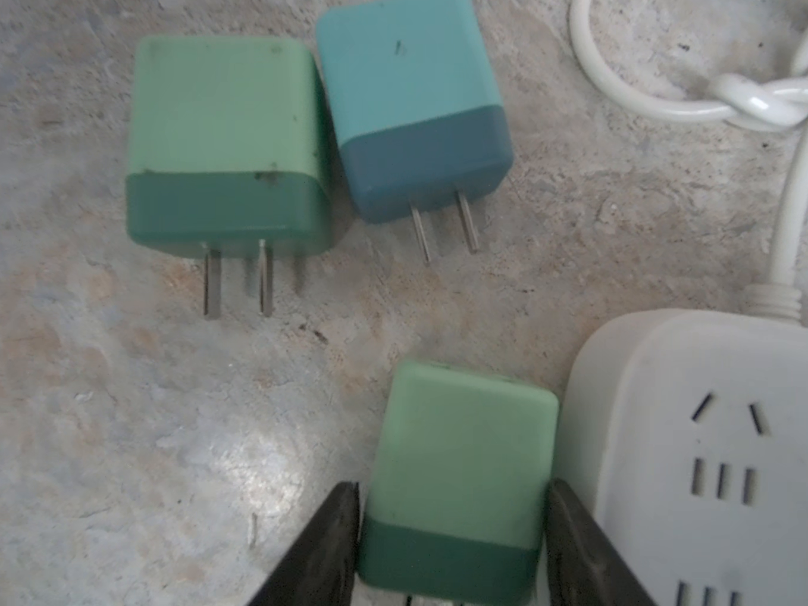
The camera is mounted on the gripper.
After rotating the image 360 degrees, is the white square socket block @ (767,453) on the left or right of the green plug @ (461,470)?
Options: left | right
right
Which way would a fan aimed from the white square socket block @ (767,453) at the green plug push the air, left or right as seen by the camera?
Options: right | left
left
